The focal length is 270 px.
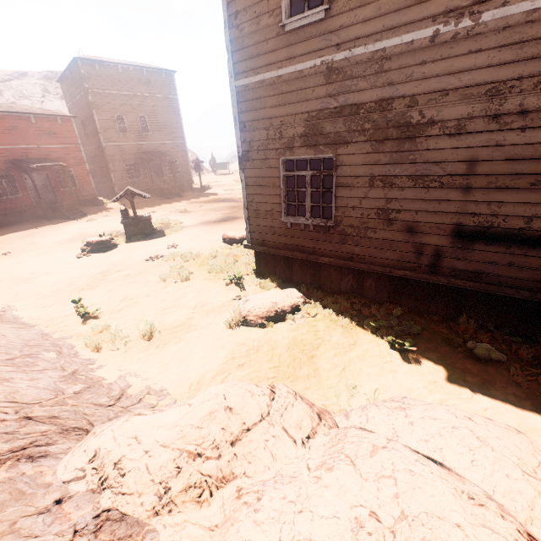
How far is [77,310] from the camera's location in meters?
6.48

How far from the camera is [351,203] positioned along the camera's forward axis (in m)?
5.87

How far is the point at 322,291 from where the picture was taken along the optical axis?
7223 mm

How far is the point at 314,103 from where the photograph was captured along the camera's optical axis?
557cm

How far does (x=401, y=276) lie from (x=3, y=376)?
6.81 metres

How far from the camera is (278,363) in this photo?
4.86 metres

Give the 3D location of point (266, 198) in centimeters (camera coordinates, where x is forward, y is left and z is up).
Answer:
(712, 10, 190)

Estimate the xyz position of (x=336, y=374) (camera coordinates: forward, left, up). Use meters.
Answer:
(4.55, -1.10, -1.74)

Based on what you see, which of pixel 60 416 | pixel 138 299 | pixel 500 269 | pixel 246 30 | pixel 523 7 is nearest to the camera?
pixel 60 416

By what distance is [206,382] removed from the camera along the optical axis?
462 cm

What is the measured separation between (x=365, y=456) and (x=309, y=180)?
5.54m

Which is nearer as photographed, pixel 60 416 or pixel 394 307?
pixel 60 416

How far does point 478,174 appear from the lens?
4469 mm

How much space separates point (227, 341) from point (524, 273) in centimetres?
547

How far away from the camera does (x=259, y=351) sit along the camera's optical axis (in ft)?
17.2

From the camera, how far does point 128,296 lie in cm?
775

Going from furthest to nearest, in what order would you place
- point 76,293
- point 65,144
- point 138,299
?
point 65,144, point 76,293, point 138,299

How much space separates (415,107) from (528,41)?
56.7 inches

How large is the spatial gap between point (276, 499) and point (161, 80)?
107 feet

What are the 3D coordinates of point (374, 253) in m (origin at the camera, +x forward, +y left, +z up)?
(5.97, -2.30, 0.38)

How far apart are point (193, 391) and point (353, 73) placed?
6281mm

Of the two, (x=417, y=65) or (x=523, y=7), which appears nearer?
(x=523, y=7)
